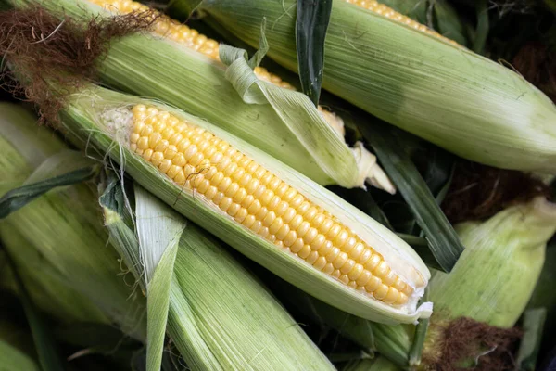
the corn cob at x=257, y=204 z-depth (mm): 337
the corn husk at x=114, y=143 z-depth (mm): 353
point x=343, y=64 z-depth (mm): 380
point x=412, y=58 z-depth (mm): 369
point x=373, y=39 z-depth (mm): 373
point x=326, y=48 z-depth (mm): 382
